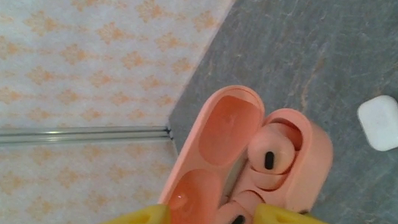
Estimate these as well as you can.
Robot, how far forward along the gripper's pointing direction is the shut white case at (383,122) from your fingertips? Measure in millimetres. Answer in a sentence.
The shut white case at (383,122) is 217 millimetres ahead.

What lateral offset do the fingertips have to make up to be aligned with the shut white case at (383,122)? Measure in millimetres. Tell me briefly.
Roughly 191 millimetres right.

